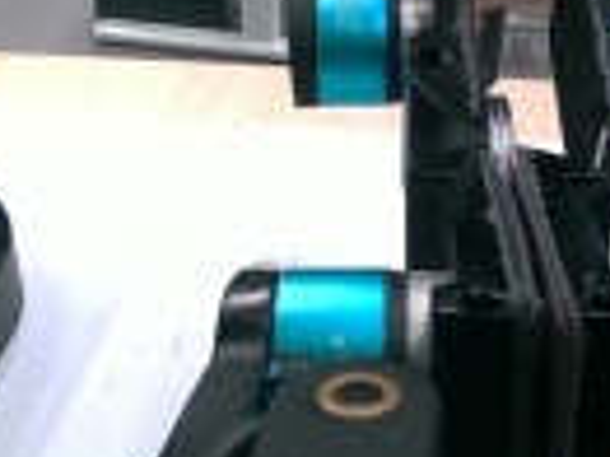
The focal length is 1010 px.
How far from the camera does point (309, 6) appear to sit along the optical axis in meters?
0.143

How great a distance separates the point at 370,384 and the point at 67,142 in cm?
48.7

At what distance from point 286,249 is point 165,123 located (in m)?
0.138

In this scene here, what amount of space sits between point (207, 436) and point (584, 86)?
75 mm

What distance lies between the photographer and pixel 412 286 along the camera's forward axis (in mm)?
90

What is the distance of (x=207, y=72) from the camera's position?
634mm

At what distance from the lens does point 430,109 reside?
0.104m

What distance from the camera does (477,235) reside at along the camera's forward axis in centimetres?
9.3

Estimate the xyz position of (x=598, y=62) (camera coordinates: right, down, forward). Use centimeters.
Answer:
(3.7, -2.1, 12.3)

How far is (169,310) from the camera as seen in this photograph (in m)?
0.423

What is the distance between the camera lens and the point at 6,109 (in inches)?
22.73

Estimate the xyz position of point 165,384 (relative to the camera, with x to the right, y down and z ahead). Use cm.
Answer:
(-5.0, 5.8, 38.5)

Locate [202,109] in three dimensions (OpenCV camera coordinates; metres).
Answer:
(-0.056, -0.068, 0.583)

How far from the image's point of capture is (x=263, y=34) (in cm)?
219.0

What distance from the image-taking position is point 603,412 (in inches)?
3.19
